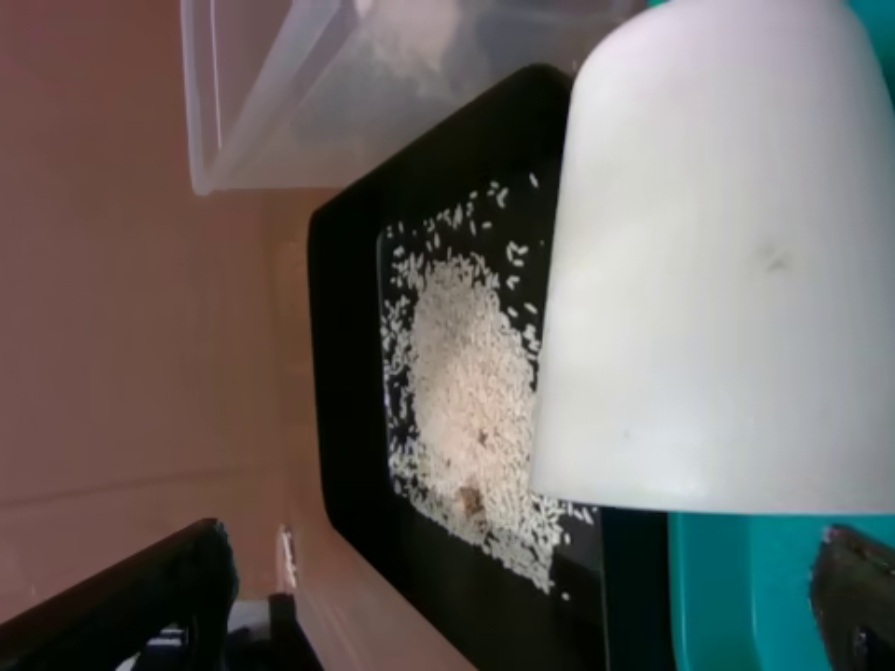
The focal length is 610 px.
Prompt: In the direction the gripper is pointing, how far off is the black tray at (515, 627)? [metres] Number only.
Response: 0.097

Prompt: lateral/vertical alignment correction for the black tray
[metres]
Response: 0.002 to the left, 0.134 down

